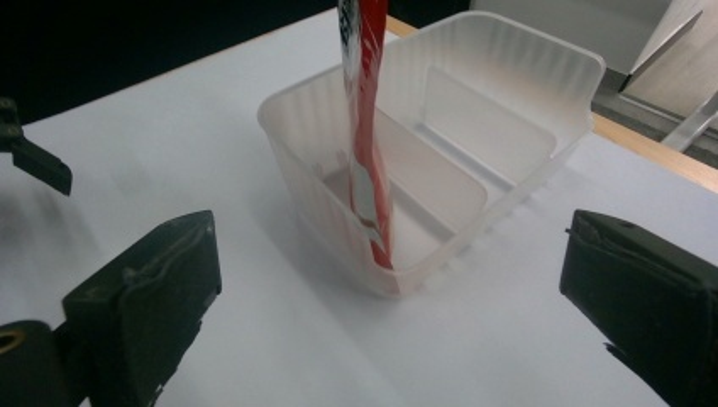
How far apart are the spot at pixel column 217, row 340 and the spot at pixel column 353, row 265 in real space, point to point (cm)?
about 10.1cm

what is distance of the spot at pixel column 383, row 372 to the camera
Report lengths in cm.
about 22.4cm

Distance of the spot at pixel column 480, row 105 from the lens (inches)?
about 12.0in

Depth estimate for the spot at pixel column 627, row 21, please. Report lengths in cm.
about 135.1cm

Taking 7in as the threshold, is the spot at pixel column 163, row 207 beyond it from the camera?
yep

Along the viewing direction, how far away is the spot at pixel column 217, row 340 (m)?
about 0.238m

